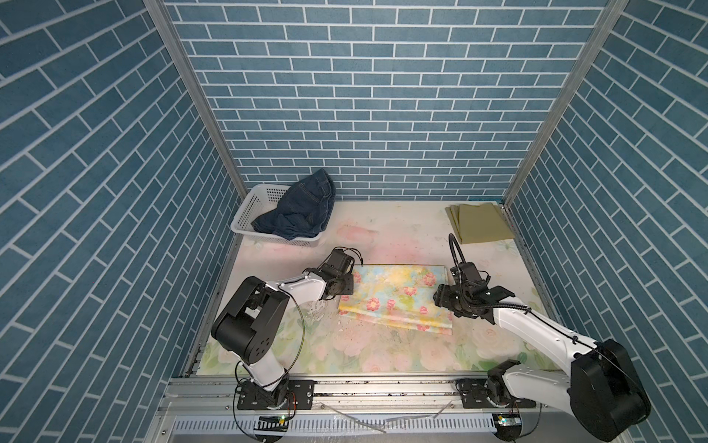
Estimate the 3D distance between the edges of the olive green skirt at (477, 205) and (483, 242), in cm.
18.7
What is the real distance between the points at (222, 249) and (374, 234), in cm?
60.8
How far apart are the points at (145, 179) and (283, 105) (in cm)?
47.0
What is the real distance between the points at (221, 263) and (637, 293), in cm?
130.3
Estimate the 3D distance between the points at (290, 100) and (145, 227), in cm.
57.3
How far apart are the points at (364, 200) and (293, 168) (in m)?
0.35
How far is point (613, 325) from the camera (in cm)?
73.5
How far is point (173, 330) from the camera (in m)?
0.79
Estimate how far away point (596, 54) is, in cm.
79.4
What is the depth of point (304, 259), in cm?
103.6
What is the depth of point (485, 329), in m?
0.87
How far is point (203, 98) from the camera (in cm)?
90.2
